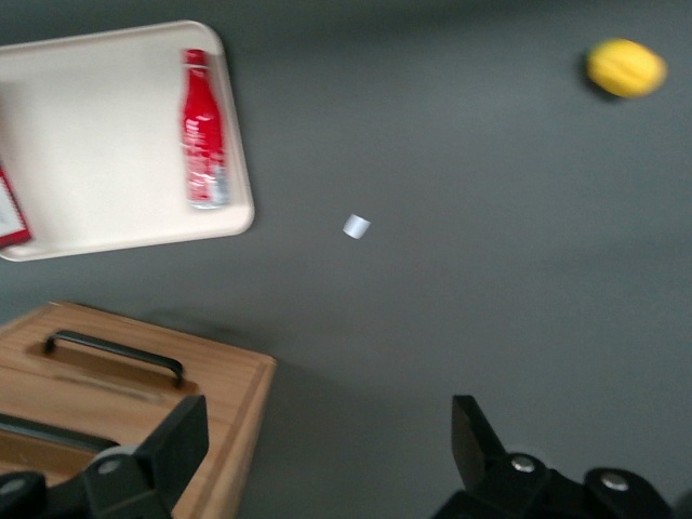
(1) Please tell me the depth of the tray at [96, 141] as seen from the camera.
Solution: About 55.2 cm from the camera.
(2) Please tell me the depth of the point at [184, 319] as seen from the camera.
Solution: About 62.7 cm from the camera.
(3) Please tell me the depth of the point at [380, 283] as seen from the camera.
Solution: About 61.2 cm from the camera.
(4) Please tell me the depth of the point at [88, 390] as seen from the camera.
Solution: About 45.4 cm from the camera.
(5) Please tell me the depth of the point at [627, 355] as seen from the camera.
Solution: About 64.7 cm from the camera.
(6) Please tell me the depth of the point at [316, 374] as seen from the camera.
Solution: About 65.4 cm from the camera.
